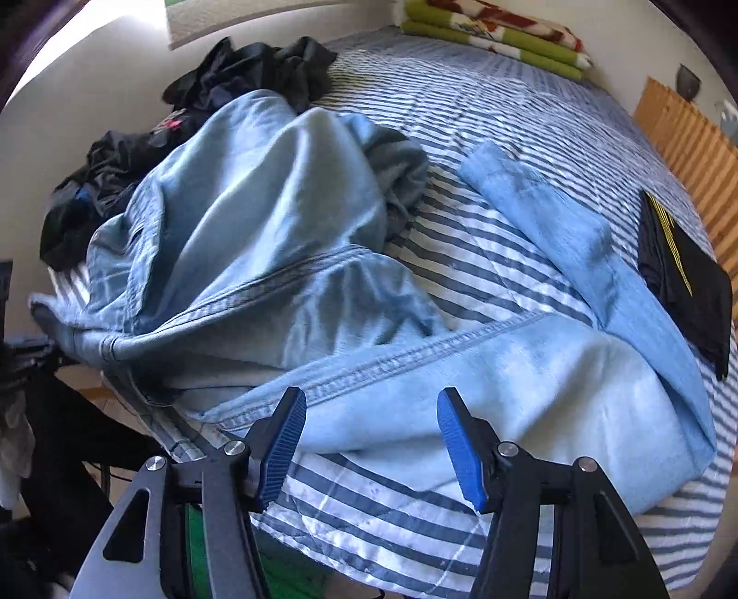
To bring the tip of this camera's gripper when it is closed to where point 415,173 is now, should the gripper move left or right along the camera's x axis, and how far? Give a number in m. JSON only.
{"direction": "right", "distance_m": 0.040}

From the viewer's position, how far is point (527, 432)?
121mm

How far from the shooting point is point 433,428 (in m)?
0.13

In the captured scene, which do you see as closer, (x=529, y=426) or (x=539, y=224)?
(x=529, y=426)

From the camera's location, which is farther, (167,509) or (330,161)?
(330,161)

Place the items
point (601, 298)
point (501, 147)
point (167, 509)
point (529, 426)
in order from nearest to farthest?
point (167, 509) → point (529, 426) → point (601, 298) → point (501, 147)

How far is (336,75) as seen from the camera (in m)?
0.47

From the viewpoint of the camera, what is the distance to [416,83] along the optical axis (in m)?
0.43

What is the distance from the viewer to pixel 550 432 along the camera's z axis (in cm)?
12.6

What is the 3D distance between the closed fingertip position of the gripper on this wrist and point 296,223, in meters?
0.09

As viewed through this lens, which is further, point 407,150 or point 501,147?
point 501,147

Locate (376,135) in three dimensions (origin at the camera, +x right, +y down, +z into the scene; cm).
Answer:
(0.7, -14.1, 19.3)

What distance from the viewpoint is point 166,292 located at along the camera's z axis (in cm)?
15.0

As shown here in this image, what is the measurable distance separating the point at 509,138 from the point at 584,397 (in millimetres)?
370

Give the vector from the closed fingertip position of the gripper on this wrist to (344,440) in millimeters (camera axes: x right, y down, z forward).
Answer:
(-12, 26, 3)

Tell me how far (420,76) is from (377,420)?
2.165ft

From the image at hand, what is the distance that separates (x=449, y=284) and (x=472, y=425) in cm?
13.0

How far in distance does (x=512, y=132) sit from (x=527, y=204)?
0.23 metres

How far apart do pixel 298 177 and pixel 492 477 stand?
0.540ft

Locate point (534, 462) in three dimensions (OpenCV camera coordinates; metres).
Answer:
(0.045, 0.041, 0.060)

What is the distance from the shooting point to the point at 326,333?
6.03 inches

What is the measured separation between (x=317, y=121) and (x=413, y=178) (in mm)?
97

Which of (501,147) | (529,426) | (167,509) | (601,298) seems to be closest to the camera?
(167,509)

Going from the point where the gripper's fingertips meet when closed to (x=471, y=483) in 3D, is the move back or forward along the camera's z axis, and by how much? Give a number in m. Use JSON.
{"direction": "back", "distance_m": 0.066}

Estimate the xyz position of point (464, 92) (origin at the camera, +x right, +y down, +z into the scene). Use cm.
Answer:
(18.9, -42.8, 40.7)

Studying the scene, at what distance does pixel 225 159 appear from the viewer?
0.18m

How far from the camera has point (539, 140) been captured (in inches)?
12.85
